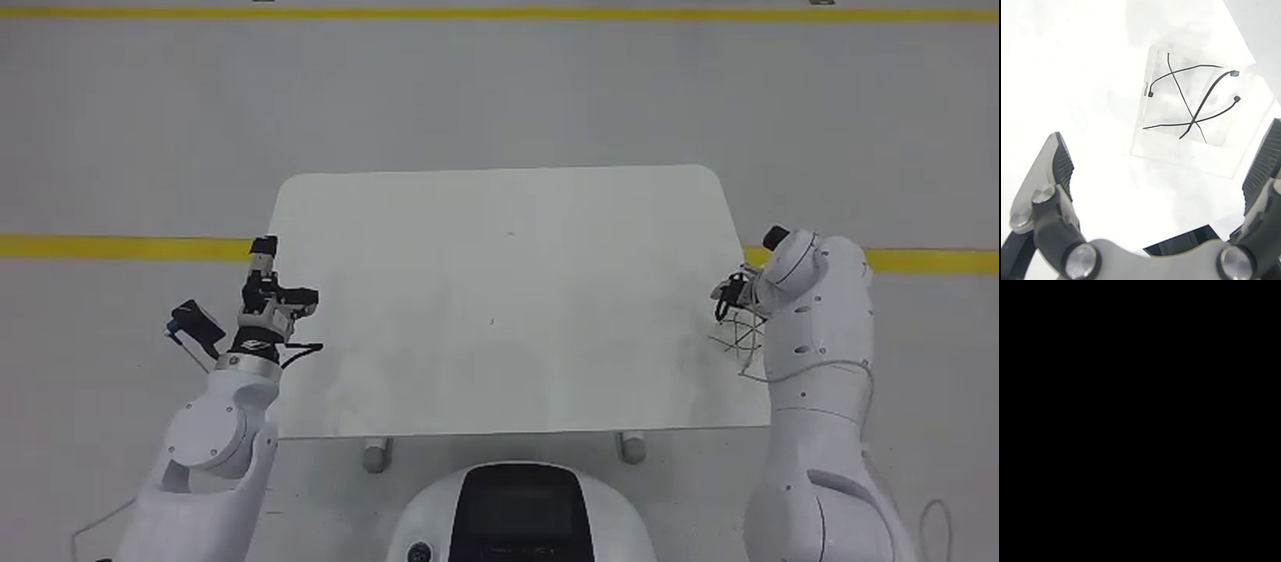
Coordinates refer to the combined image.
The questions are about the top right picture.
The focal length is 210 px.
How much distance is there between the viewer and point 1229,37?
5.91 inches

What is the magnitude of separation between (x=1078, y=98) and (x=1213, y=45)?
0.14 metres

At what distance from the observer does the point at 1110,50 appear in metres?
0.17

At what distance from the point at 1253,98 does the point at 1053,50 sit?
187 mm

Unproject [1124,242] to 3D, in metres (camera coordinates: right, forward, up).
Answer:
(-0.023, 0.328, -0.153)

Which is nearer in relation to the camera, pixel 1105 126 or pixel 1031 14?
pixel 1031 14

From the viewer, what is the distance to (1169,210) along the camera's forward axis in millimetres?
272

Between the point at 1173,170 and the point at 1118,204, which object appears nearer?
the point at 1173,170

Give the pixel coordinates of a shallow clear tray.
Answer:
(1185, 159)

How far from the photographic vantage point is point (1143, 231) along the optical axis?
304 mm

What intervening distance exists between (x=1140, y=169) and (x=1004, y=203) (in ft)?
0.70

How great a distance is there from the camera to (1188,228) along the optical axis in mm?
283

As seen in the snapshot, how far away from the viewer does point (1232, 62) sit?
0.525 ft

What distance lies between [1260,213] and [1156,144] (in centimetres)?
15.4

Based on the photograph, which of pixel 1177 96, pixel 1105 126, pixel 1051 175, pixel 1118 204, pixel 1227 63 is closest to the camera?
pixel 1051 175

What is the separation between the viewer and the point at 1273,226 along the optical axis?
65 millimetres

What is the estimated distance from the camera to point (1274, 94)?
0.17 metres

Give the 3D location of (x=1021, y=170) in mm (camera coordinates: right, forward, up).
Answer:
(-149, 278, -36)
